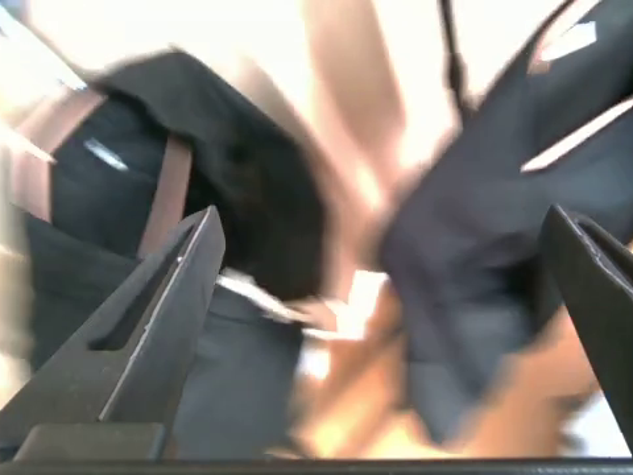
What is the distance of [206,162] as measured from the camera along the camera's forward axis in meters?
0.465

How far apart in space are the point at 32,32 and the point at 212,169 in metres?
0.242

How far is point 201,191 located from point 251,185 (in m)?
0.075

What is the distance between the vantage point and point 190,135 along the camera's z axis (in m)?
0.457

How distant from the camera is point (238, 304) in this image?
1.572 ft

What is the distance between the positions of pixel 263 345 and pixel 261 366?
0.087ft

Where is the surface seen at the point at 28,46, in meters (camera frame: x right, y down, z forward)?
(-0.307, -0.204, 0.484)

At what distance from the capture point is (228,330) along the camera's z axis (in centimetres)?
47.8

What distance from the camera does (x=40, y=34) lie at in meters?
0.484

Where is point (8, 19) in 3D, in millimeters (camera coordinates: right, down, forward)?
(-315, -225, 467)

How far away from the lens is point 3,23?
467 mm

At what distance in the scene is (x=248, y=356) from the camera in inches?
19.91

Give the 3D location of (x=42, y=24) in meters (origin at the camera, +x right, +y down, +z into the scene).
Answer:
(-0.291, -0.228, 0.482)

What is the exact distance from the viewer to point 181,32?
1.786 ft

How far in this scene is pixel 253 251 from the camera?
504 mm
